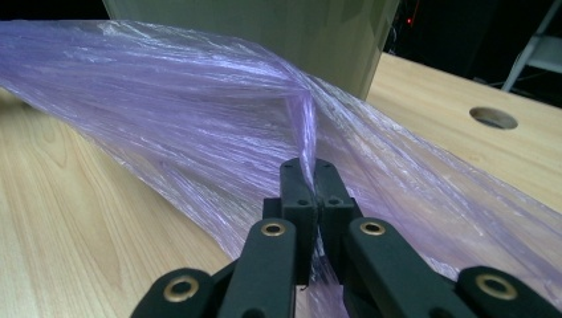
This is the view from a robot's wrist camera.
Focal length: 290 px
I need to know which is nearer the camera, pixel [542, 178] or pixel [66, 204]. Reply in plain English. Going with pixel [66, 204].
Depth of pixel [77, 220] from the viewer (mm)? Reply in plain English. 209 mm.
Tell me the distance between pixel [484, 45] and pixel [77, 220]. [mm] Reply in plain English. I get 1835 mm.
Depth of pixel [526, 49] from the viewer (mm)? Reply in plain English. 1452 mm, roughly.
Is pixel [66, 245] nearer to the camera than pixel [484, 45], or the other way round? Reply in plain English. Should be pixel [66, 245].
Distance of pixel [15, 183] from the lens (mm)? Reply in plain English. That's 235 mm.
